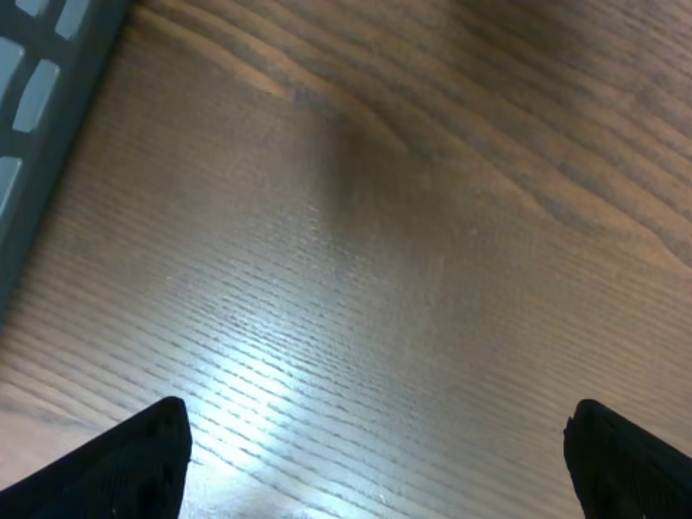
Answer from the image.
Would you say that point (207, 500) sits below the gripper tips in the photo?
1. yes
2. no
1
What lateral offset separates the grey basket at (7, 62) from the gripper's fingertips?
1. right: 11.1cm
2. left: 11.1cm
2
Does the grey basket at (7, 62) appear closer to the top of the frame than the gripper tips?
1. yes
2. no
1
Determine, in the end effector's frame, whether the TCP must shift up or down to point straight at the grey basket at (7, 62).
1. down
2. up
2
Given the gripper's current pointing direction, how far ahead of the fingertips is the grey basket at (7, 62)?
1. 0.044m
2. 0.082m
2
